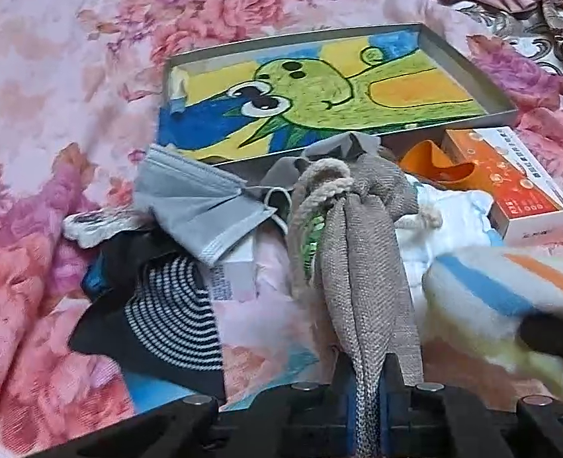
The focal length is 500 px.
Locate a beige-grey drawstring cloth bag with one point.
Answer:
(372,255)

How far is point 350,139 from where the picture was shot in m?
0.361

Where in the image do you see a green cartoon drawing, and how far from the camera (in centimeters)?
(336,89), 56.2 centimeters

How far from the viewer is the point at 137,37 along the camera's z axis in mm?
638

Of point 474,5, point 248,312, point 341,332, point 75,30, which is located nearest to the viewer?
point 341,332

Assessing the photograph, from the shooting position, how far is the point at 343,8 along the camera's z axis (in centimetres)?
70.7

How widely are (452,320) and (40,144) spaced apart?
416 millimetres

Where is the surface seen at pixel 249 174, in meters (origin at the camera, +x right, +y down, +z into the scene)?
(-0.028, -0.047, 0.429)

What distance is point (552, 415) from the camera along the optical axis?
3.11 inches

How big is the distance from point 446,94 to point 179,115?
0.304 metres

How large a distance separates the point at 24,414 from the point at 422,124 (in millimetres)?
431

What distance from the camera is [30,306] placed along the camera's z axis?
0.999ft

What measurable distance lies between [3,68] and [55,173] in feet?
0.728

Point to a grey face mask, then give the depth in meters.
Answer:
(204, 202), 0.356 meters

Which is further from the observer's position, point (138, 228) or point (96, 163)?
point (96, 163)

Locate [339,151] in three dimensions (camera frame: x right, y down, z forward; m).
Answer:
(0.043, -0.059, 0.372)

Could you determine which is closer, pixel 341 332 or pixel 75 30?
pixel 341 332

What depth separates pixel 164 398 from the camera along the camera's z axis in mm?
281

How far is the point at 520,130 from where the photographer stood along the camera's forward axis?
0.508 m

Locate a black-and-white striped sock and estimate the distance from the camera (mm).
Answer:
(174, 314), 325 mm

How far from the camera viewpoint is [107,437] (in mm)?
82

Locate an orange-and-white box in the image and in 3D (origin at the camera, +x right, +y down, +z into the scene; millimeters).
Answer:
(515, 182), at (200, -42, 394)
